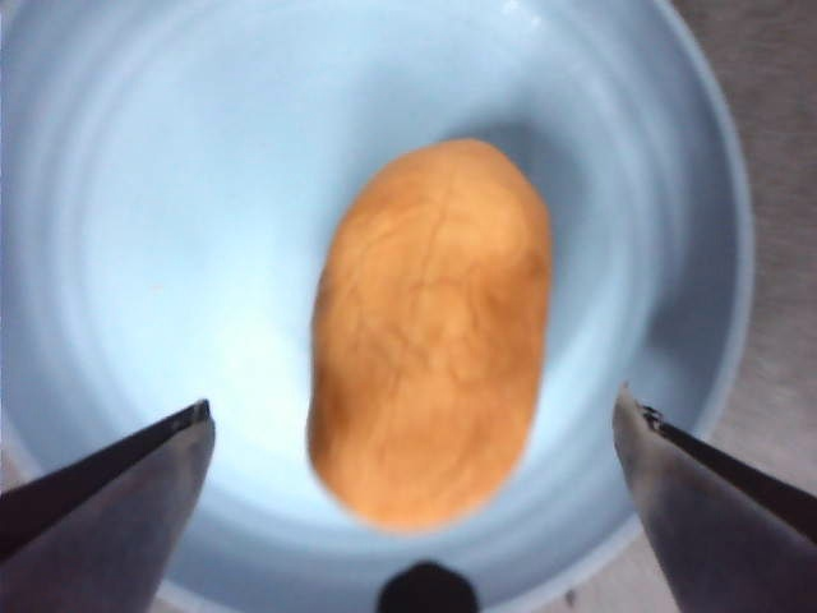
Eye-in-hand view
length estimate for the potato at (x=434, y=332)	8 centimeters
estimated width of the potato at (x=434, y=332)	5 centimeters
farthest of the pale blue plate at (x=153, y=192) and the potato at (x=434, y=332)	the pale blue plate
